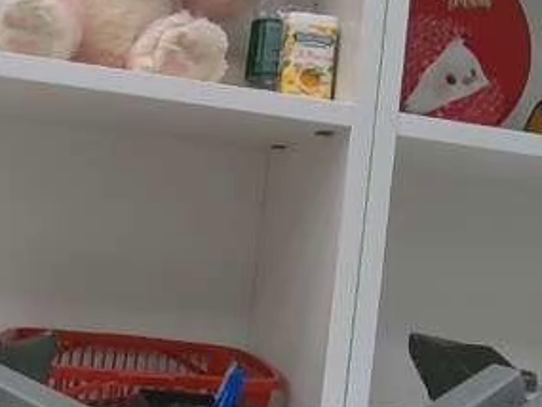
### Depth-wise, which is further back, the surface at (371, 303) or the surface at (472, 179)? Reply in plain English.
Probably the surface at (472, 179).

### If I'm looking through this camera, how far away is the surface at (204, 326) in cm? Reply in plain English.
The surface at (204, 326) sits about 79.3 cm away.

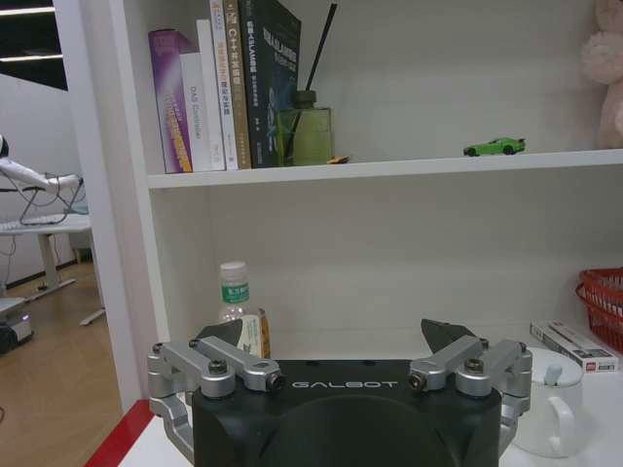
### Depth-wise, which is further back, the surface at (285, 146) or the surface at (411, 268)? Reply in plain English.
Probably the surface at (411, 268).

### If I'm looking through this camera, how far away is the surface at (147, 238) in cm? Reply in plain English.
The surface at (147, 238) sits about 54.5 cm away.

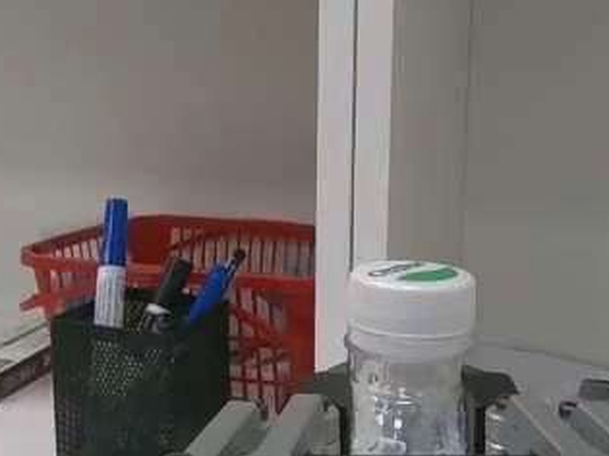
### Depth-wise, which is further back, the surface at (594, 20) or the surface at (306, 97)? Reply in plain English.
Probably the surface at (306, 97).

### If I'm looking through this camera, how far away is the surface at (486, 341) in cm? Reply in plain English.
The surface at (486, 341) sits about 61.1 cm away.

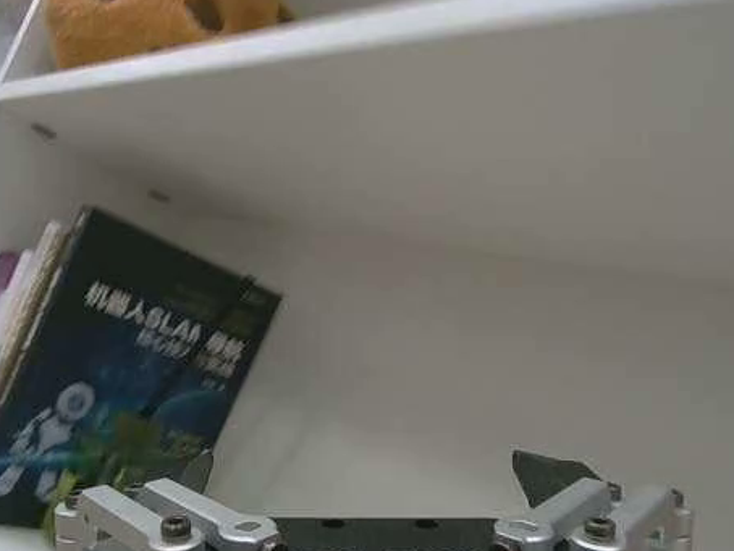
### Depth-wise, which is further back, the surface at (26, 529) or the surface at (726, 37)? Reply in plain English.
Probably the surface at (26, 529).

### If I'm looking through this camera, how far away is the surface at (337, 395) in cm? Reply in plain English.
The surface at (337, 395) sits about 51.7 cm away.

